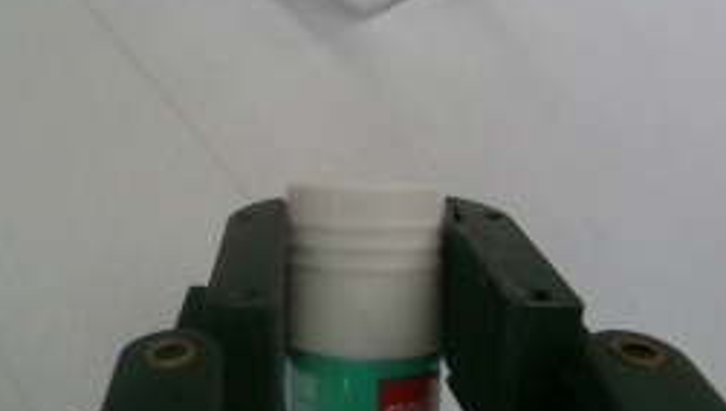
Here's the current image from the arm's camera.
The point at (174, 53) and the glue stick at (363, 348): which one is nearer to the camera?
the glue stick at (363, 348)
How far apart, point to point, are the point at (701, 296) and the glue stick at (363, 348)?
about 6.5 inches
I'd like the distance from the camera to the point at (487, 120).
about 9.4 inches
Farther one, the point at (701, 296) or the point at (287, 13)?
the point at (287, 13)
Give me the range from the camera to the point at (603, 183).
about 9.1 inches
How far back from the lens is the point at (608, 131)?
about 9.5 inches
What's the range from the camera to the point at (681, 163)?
about 9.4 inches
